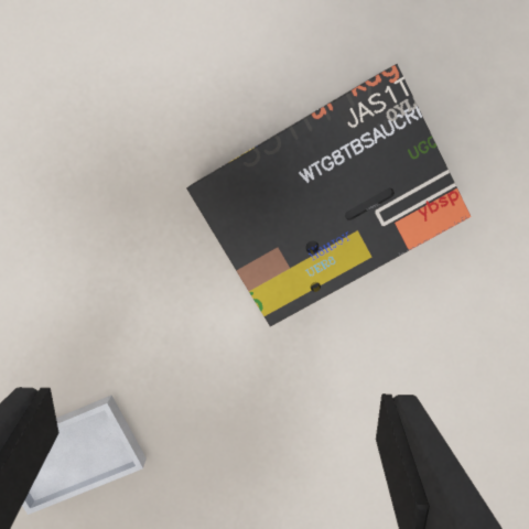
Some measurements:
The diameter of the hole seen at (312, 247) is 8 mm.
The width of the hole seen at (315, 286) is 6 mm.
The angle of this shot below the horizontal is 77 deg.
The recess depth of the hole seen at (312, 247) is 10 mm.
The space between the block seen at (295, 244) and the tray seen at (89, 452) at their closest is 121 mm.
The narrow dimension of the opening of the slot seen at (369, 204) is 5 mm.
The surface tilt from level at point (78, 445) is 0 deg.
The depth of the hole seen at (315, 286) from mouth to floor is 8 mm.
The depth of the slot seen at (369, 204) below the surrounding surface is 5 mm.
